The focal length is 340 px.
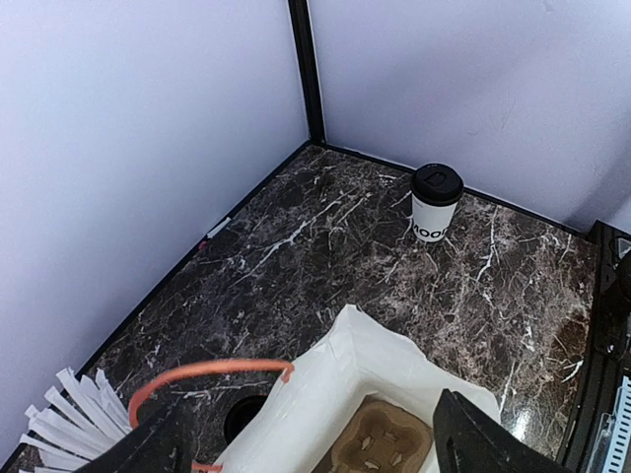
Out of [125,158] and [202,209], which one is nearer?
[125,158]

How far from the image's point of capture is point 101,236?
19.02 inches

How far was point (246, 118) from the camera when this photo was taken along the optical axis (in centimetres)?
66.4

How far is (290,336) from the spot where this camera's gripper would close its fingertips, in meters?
0.419

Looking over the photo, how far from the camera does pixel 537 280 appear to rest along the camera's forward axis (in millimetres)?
487

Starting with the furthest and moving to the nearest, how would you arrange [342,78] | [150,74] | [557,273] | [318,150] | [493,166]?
1. [318,150]
2. [342,78]
3. [493,166]
4. [557,273]
5. [150,74]

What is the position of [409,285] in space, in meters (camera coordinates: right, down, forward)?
(0.166, 0.076, 0.529)

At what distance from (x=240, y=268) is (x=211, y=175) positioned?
0.196 metres

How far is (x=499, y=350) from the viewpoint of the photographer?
16.81 inches

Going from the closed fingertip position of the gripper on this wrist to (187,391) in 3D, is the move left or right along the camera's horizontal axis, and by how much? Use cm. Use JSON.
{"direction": "left", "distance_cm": 18.3}

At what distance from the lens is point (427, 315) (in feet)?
1.598

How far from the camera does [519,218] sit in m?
0.580

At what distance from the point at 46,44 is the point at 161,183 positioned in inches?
12.17

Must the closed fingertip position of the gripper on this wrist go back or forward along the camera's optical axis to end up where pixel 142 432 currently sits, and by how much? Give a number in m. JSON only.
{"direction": "back", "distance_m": 0.024}

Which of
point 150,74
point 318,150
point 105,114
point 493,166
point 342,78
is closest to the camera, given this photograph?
point 105,114

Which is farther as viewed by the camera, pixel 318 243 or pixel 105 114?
pixel 318 243

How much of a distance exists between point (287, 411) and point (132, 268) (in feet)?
1.518

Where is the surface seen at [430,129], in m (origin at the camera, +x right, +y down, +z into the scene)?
(0.269, -0.238, 0.683)

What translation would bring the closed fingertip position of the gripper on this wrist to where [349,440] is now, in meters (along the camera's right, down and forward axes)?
(0.048, 0.188, 0.260)

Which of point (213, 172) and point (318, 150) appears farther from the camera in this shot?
point (318, 150)

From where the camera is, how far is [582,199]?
54.3cm

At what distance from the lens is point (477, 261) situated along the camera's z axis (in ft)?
1.756

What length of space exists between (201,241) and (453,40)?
63.7cm

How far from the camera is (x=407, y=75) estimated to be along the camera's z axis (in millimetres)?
622

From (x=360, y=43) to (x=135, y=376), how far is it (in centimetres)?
76.9

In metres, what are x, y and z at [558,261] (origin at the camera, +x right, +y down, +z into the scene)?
(0.460, 0.043, 0.501)

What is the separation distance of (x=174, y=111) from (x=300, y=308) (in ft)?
1.283
